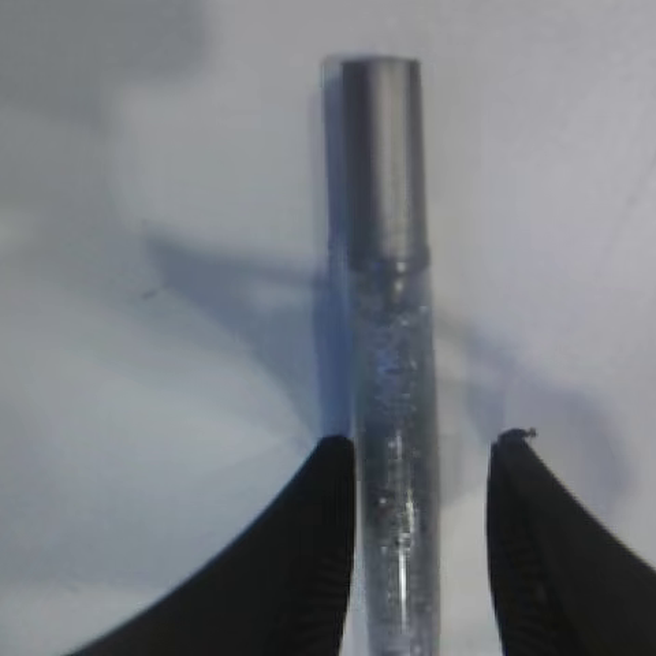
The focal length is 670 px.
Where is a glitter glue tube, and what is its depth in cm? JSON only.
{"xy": [387, 258], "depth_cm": 10.8}
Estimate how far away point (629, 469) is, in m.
0.133
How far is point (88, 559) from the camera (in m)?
0.130
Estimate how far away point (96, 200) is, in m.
0.110
